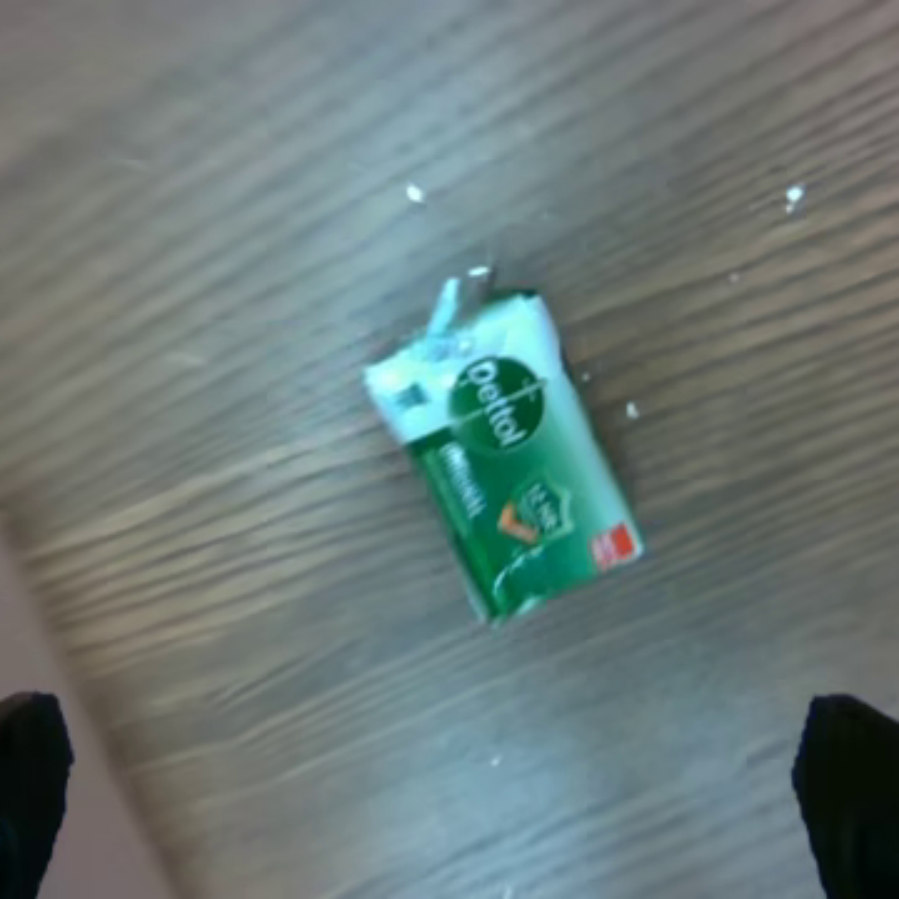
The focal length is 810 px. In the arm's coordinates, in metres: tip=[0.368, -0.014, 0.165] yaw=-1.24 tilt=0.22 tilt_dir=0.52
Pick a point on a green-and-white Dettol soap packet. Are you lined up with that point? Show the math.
Green-and-white Dettol soap packet: pixel (473, 395)
Spot straight below the gripper: (444, 459)
Gap right in the image ~ 0.008 m
Gap up in the image ~ 0.020 m
Image right, in the arm's axes = (cos(yaw), sin(yaw)) = (cos(-1.24), sin(-1.24)) = (0.325, -0.946)
Image up, in the arm's axes = (-sin(yaw), cos(yaw)) = (0.946, 0.325)
Move = gap right * image right + gap up * image up = 0.008 * (0.325, -0.946) + 0.020 * (0.946, 0.325) = (0.022, -0.001) m
New position = tip + move = (0.368, -0.014) + (0.022, -0.001) = (0.390, -0.015) m
Distance to move = sqrt(0.022**2 + (-0.001)**2) = 0.022 m
Lined up (within 0.02 m)? 0.022 >= 0.02, so no
